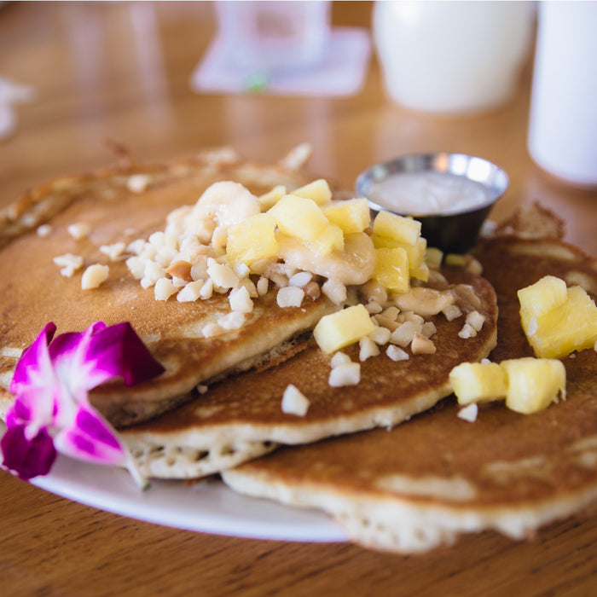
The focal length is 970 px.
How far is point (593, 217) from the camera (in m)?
0.521
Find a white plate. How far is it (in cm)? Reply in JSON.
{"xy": [188, 505], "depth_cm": 31.4}
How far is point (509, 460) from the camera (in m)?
0.307
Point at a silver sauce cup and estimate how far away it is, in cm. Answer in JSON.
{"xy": [448, 220], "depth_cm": 42.1}
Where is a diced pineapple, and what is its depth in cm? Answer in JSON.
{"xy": [533, 383], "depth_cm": 32.6}
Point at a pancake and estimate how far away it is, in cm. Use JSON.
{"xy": [328, 412], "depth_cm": 32.3}
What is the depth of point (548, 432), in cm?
31.8
